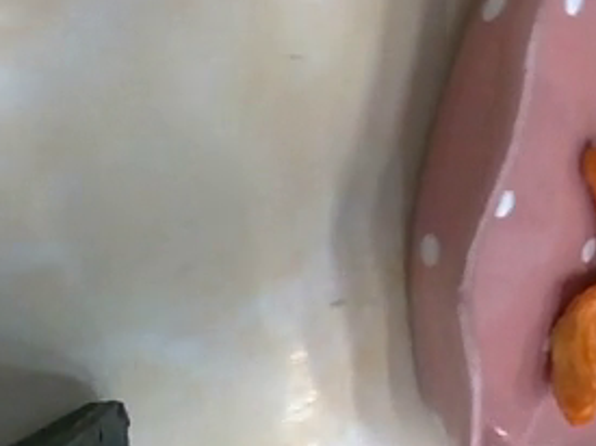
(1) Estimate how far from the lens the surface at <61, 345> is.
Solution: 5.6 inches
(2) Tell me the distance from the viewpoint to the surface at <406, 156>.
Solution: 7.4 inches
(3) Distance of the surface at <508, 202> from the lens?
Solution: 7.9 inches
